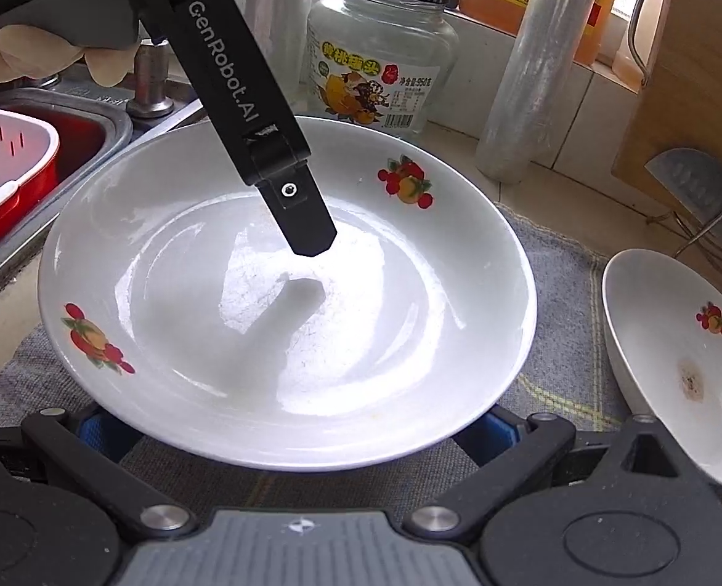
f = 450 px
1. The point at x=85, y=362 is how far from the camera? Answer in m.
0.101 meters from the camera.
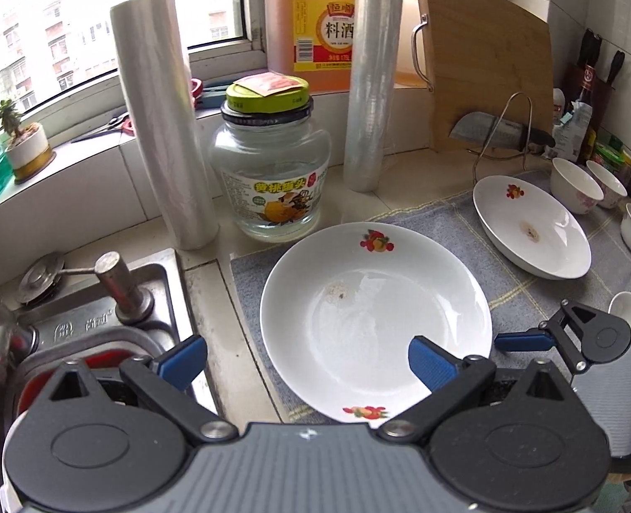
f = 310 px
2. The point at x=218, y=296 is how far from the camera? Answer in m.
0.270 meters from the camera.
